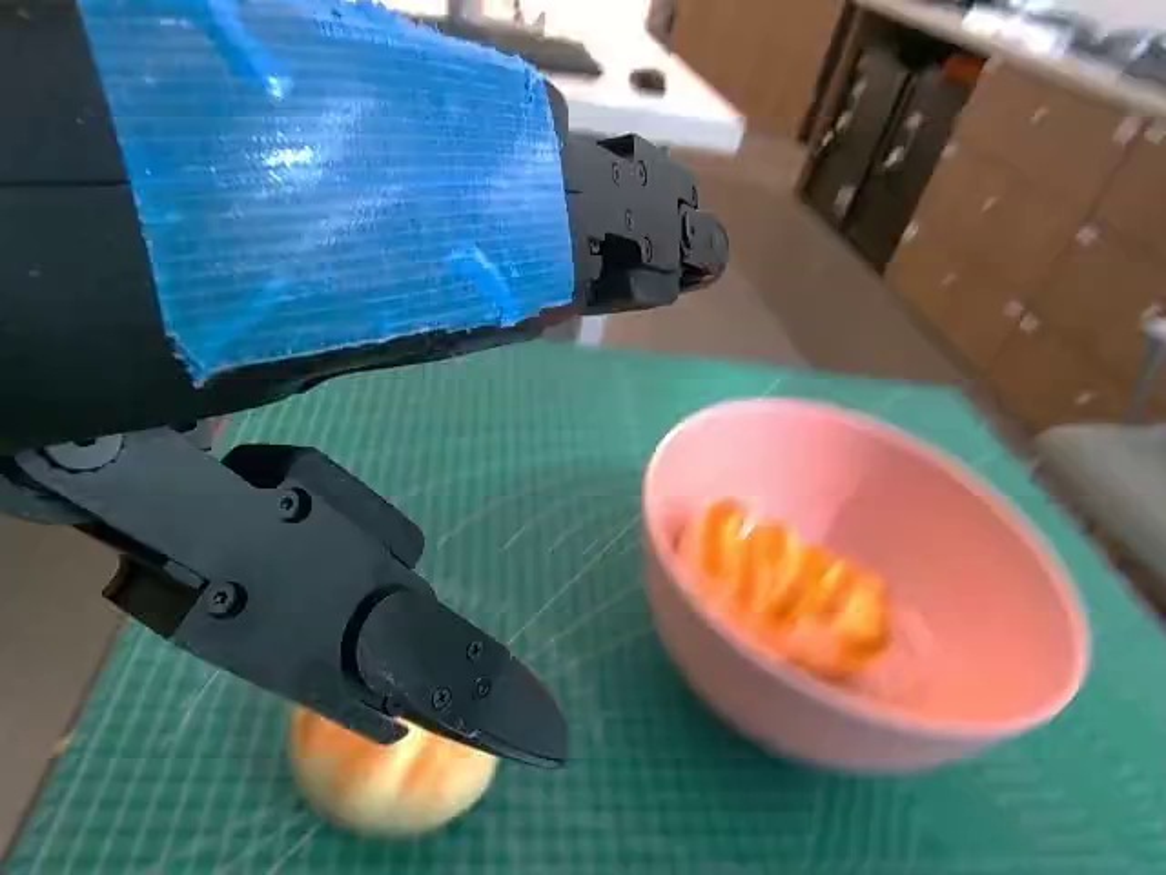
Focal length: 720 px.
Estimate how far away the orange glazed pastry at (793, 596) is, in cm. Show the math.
Physical size: about 10.9 cm
Endpoints: (681, 537), (888, 646)
Apparent size = sqrt((888 - 681)^2 + (646 - 537)^2) = 234 px
Depth = focal length * physical size / apparent size = 720 * 10.9 / 234 = 33.5 cm
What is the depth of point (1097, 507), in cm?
119.0
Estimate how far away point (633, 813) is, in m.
0.295
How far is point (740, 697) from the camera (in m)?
0.271
